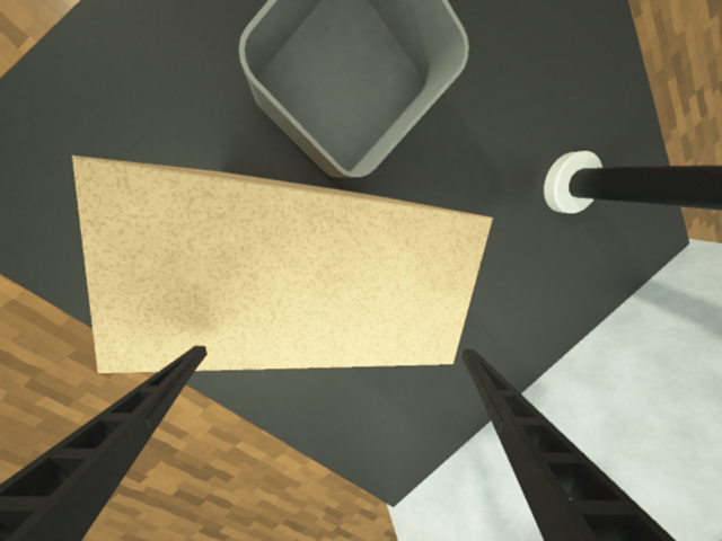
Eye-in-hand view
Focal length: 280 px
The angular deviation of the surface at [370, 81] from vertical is 90 deg.
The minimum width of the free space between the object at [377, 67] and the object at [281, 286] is 0.014 metres.
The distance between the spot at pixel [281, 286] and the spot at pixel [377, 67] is 0.317 metres.
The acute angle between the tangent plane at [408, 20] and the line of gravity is 0 deg.
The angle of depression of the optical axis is 67 deg.
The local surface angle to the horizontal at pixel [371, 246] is 0 deg.
